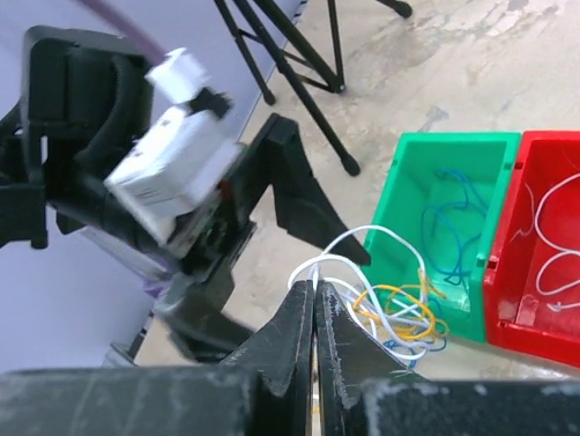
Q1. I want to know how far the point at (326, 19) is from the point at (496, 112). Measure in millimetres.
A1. 404 mm.

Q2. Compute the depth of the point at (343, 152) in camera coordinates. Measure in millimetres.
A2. 572 mm.

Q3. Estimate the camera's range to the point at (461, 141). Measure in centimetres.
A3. 41.8 cm.

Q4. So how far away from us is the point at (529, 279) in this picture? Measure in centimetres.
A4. 39.5 cm.

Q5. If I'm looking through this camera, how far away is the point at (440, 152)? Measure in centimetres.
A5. 44.7 cm.

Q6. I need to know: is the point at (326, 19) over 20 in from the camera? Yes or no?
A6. Yes.

